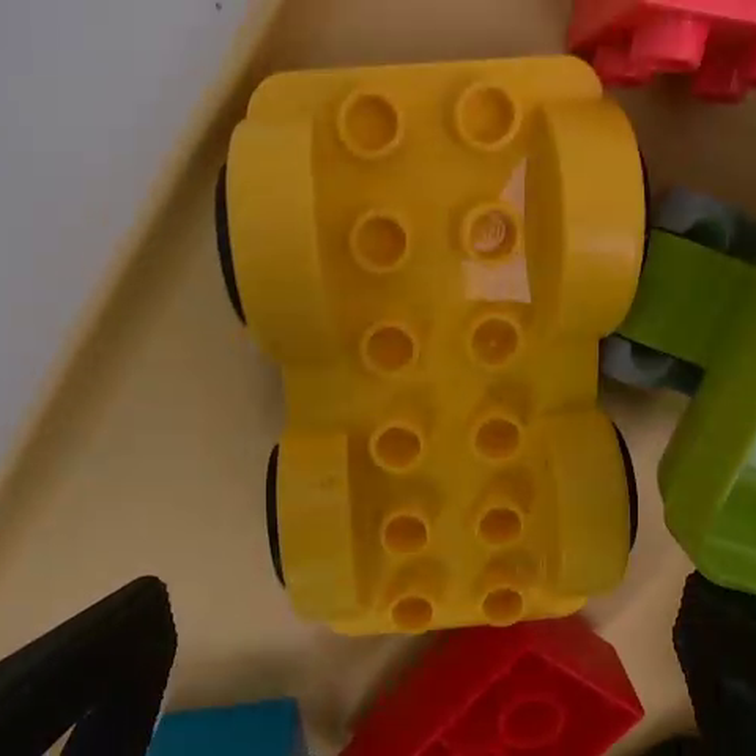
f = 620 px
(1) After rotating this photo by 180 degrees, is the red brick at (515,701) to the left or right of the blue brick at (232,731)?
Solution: left
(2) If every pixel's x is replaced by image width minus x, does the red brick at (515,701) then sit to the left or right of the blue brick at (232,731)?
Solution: left
